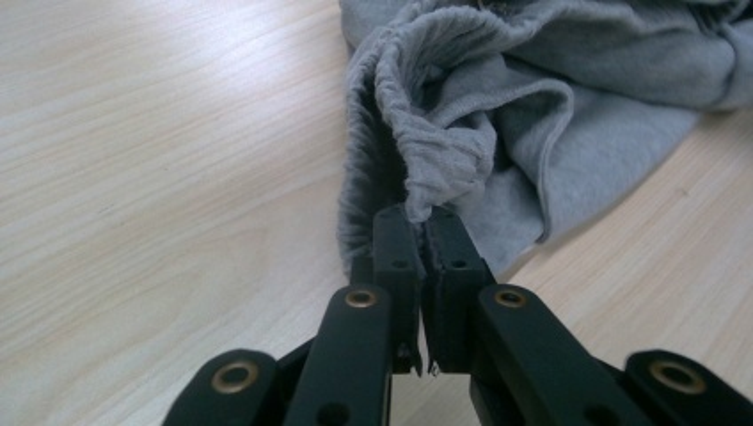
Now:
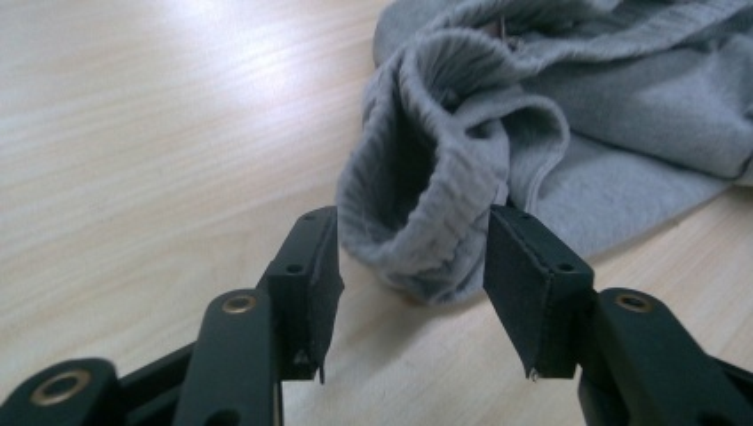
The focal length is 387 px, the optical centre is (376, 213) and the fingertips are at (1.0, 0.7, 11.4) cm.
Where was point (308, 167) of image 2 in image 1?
[318, 156]
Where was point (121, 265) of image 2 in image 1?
[140, 271]
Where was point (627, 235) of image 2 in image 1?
[627, 187]
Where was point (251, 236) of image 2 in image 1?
[269, 233]
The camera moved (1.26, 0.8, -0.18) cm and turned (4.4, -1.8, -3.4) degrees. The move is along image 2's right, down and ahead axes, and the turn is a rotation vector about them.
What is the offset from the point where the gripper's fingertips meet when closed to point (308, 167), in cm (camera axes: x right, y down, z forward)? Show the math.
Same point in image 1: (318, 156)
Lens distortion: small
Without the rotation = (318, 156) rotated by (-4.4, 1.8, 3.4) degrees = (333, 183)
Parallax in x = 333 − 308 = 25 px
Pixels from centre = 333 − 376 = -43 px
Depth = (focal length × move right − pixels from centre × move ahead) ÷ parallax = (387 × 1.26 − (-43) × (-0.18)) ÷ 25 = (487.62 − 7.74) ÷ 25 = 479.88 ÷ 25 = 19.2 cm
Right of the camera = (x − centre x) × depth ÷ focal length = (308 − 376) × 19.2 ÷ 387 = -3.4 cm
Down from the camera = (y − centre y) × depth ÷ focal length = (167 − 213) × 19.2 ÷ 387 = -2.3 cm
Offset = (right, down, depth) − fingertips = (-3.4, -2.3, 19.2) − (1.0, 0.7, 11.4) = (-4.4, -3.0, 7.8) cm
Between the fingers? no
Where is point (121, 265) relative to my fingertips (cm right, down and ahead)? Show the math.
Same point in image 1: (140, 271)
Lens distortion: small
Without the rotation = (140, 271) rotated by (-4.4, 1.8, 3.4) degrees = (150, 287)
Parallax in x = 150 − 121 = 29 px
Pixels from centre = 150 − 376 = -226 px
Depth = (focal length × move right − pixels from centre × move ahead) ÷ parallax = (387 × 1.26 − (-226) × (-0.18)) ÷ 29 = (487.62 − 40.68) ÷ 29 = 446.94 ÷ 29 = 15.4 cm
Right of the camera ≈ -10.3 cm
Down from the camera ≈ 2.1 cm
Offset = (right, down, depth) − fingertips = (-10.3, 2.1, 15.4) − (1.0, 0.7, 11.4) = (-11.3, 1.4, 4.0) cm
Between the fingers? no
